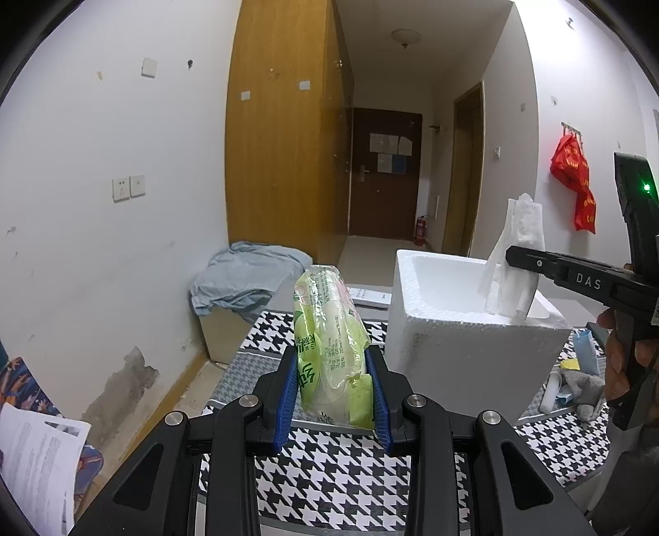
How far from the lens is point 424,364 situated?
0.631 ft

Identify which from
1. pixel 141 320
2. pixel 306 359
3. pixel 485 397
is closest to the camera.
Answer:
pixel 306 359

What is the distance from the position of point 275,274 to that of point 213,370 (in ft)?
2.201

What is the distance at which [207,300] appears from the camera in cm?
110.3

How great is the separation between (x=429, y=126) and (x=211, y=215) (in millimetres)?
3173

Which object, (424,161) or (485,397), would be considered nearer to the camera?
(485,397)

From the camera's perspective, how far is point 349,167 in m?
3.411

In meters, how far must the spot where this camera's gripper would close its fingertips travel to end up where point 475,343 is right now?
0.124

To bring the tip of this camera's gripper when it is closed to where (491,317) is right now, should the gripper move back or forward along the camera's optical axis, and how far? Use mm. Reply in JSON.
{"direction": "forward", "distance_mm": 43}

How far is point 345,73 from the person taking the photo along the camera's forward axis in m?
1.912

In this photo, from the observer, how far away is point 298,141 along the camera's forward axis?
1.229 metres

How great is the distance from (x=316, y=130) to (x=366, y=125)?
8.631ft

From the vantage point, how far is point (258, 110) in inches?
45.65

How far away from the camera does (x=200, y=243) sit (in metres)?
1.229

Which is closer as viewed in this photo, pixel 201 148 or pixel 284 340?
pixel 284 340

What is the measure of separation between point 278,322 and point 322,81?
133.4 cm

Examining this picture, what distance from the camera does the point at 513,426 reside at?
229 mm

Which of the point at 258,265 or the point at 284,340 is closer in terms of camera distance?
the point at 284,340

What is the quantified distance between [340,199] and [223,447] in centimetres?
264.3

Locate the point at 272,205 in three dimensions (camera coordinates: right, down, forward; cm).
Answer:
(-34.9, -47.9, 141.2)

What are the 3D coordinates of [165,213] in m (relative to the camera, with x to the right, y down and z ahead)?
(-0.733, -0.323, 0.913)

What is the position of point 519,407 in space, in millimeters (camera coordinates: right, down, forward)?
(204, 131, 196)

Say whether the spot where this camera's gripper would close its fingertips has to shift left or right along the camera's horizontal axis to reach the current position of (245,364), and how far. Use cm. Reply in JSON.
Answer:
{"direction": "left", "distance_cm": 12.7}

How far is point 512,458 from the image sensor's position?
0.047m

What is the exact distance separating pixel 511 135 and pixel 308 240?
1591 millimetres

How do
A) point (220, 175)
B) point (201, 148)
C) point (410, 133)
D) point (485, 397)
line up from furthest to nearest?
1. point (410, 133)
2. point (220, 175)
3. point (201, 148)
4. point (485, 397)

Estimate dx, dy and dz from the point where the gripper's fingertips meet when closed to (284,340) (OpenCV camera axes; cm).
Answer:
(-7.6, 5.3, 27.4)
